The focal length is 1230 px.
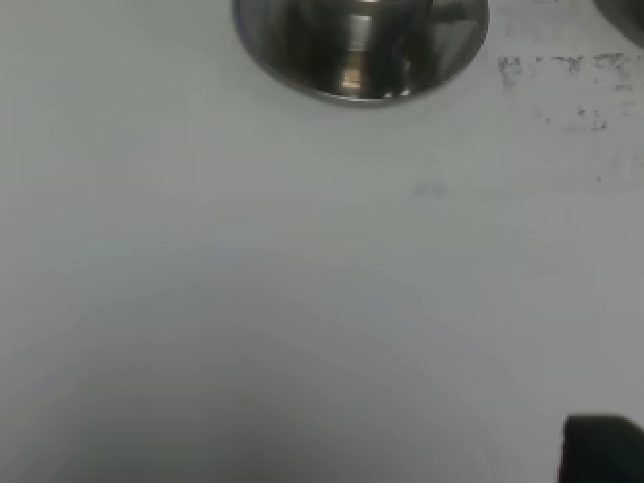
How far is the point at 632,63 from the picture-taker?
1.471ft

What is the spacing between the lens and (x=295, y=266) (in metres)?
0.393

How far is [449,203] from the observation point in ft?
1.348

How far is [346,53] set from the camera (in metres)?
0.423

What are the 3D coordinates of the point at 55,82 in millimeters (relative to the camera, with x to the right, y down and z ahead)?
(-92, -55, 420)

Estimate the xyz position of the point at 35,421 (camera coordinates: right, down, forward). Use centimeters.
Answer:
(-8.3, 5.2, 35.8)

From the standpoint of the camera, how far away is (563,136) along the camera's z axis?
0.429 meters

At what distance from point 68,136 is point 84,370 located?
0.282ft

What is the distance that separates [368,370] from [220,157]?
0.089m

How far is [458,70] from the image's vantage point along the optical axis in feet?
1.420

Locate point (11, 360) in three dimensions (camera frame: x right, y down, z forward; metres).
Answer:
(-0.093, 0.036, 0.367)

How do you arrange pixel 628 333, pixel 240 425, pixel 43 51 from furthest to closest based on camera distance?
pixel 43 51
pixel 628 333
pixel 240 425

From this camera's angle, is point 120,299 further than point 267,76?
No

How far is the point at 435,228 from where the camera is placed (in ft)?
1.329

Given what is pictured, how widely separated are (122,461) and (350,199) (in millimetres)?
115

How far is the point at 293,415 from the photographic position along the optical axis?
0.367m

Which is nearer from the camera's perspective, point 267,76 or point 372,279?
point 372,279

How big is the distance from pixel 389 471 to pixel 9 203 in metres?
0.147

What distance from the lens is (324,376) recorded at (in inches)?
14.75

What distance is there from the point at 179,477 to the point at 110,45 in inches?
6.32

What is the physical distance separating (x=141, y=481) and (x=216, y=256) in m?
0.077

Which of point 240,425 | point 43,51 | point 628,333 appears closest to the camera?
point 240,425

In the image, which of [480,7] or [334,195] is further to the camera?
[480,7]
